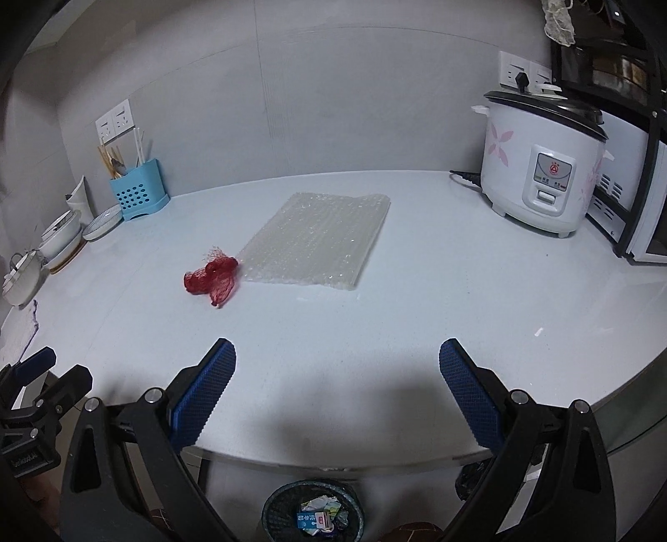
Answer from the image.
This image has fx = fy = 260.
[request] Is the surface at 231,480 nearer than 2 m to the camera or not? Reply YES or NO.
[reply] YES
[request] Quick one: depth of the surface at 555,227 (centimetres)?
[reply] It's 30.1 cm away.
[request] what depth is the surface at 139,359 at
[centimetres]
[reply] Around 21.2 cm.
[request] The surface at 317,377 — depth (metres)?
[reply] Its depth is about 0.201 m.
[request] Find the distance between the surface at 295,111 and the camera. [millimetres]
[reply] The surface at 295,111 sits about 456 mm away.
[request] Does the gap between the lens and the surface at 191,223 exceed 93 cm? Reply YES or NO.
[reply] NO
